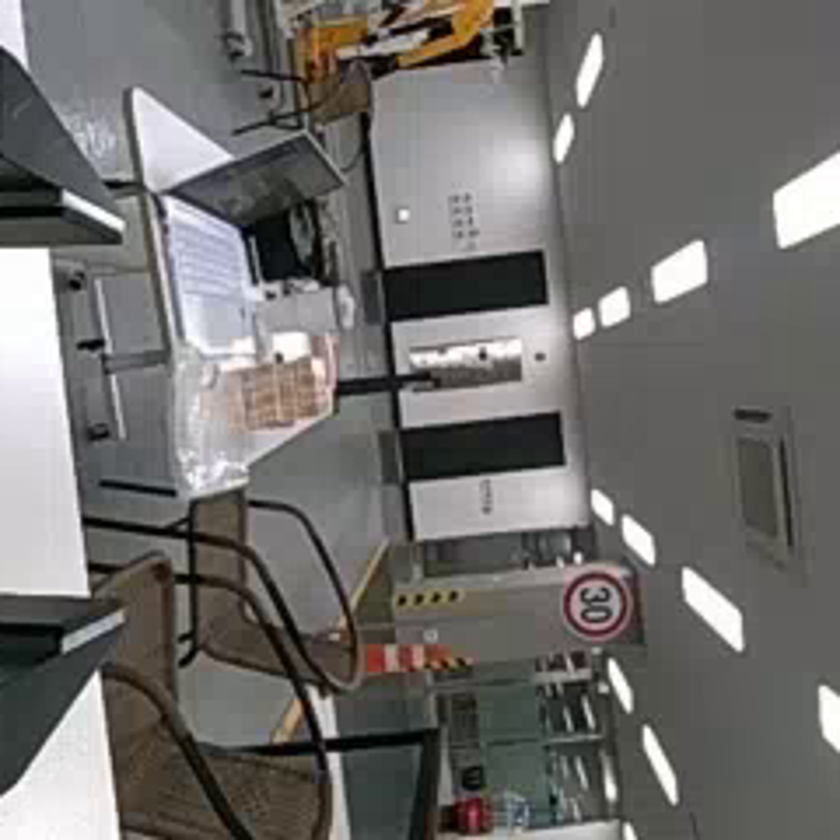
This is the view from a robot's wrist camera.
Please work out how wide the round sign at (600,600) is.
0.43 m.

